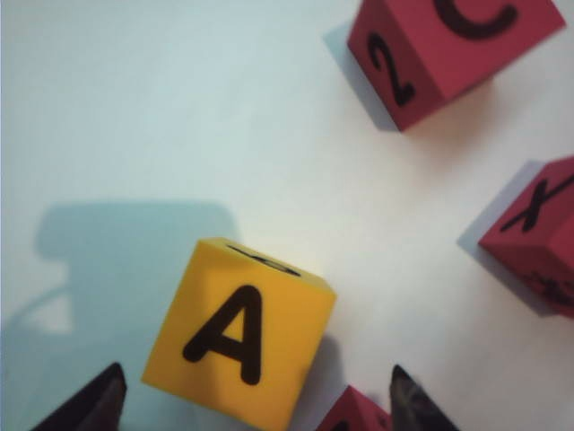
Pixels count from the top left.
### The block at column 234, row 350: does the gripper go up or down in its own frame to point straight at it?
down

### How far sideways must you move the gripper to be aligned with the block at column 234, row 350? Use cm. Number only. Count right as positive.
-1.1

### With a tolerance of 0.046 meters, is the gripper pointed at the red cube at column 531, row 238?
No.

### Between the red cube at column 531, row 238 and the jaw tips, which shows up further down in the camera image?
The jaw tips.

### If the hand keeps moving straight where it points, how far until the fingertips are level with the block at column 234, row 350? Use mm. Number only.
30

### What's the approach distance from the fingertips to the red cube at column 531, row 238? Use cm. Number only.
6.3

